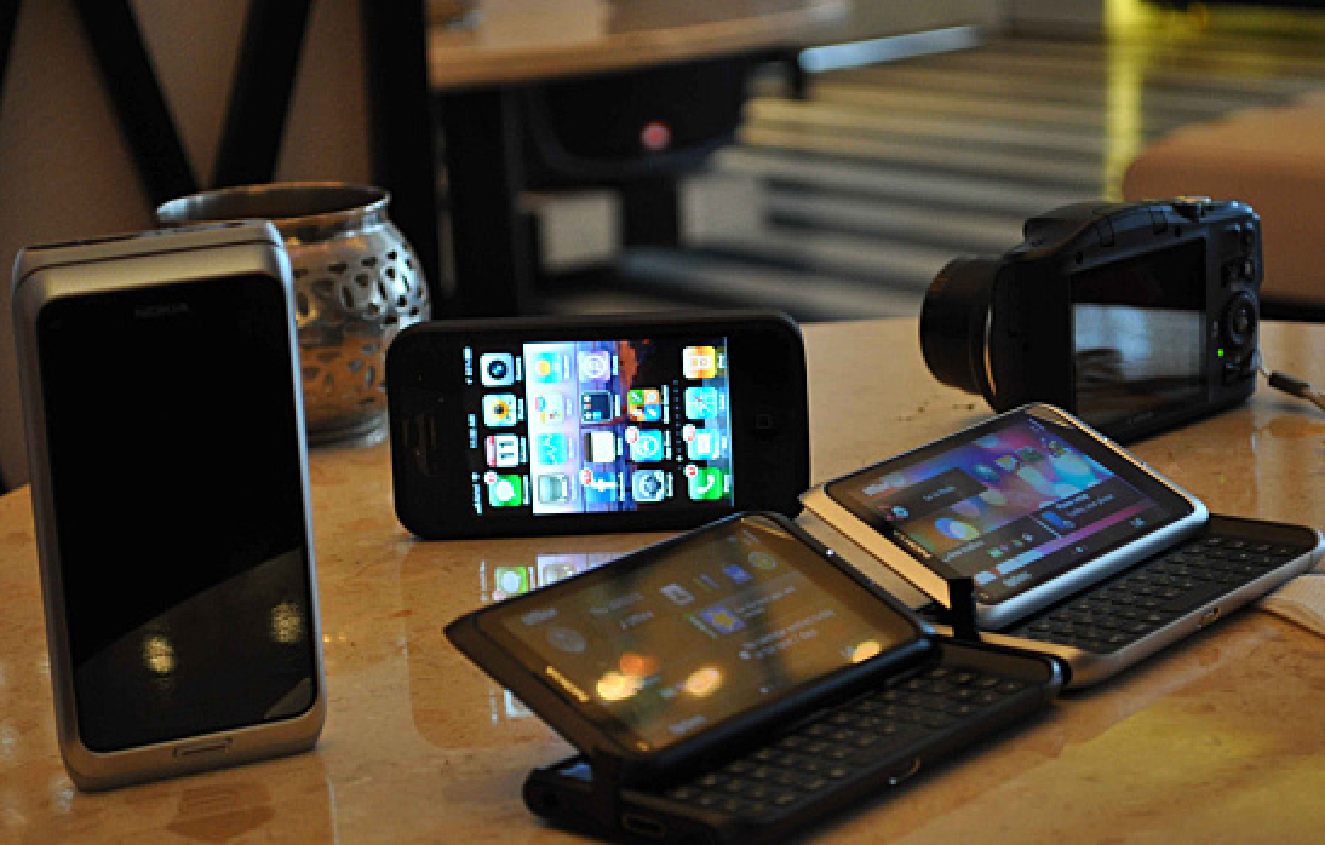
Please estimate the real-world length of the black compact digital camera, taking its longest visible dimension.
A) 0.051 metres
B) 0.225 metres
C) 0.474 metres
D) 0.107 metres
D) 0.107 metres
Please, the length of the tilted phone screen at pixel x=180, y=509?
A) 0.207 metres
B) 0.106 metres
B) 0.106 metres
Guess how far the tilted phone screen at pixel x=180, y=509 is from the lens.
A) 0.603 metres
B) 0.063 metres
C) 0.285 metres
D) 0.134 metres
A) 0.603 metres
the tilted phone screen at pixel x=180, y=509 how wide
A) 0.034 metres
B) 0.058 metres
B) 0.058 metres
